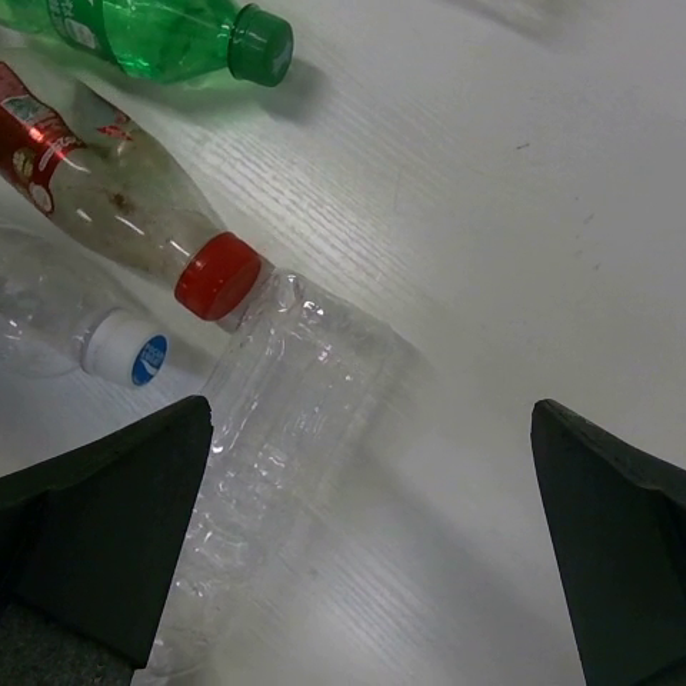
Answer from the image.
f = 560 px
Suppose the green bottle located at [166, 42] gets carried past the white-capped bottle located at [26, 303] to its far side. Would it go left or right across the image?
Answer: Left
If this photo were flipped left-to-right, would the white-capped bottle located at [26, 303] be to the left or right of the green bottle located at [166, 42]?
Answer: Right
